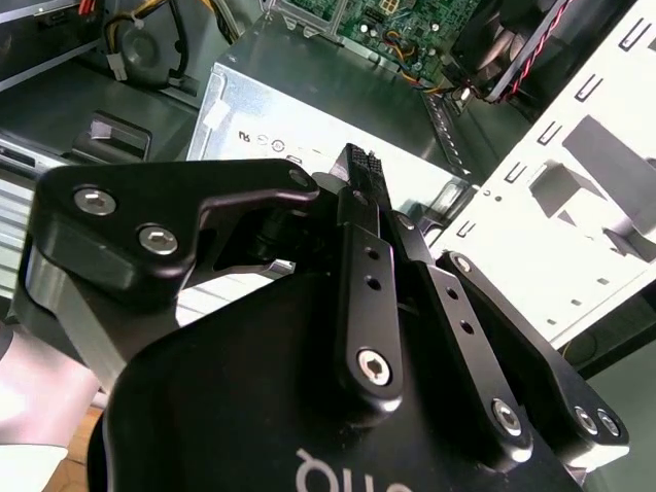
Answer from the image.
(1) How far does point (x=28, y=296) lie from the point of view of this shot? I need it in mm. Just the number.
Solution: 83
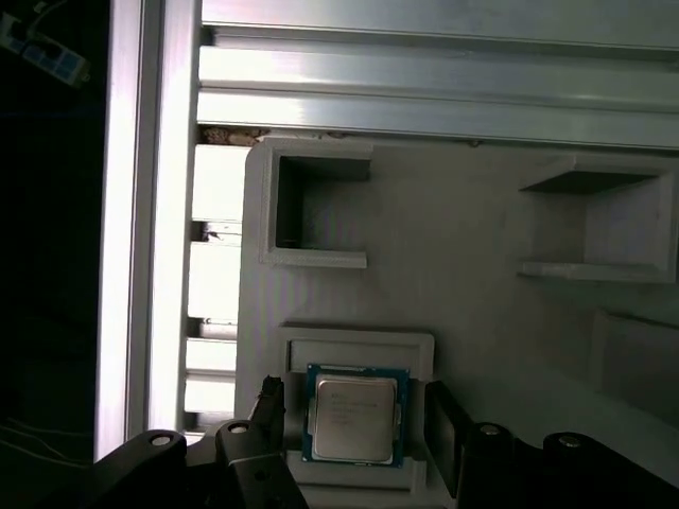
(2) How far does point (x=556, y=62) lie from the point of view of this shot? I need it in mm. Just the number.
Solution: 169
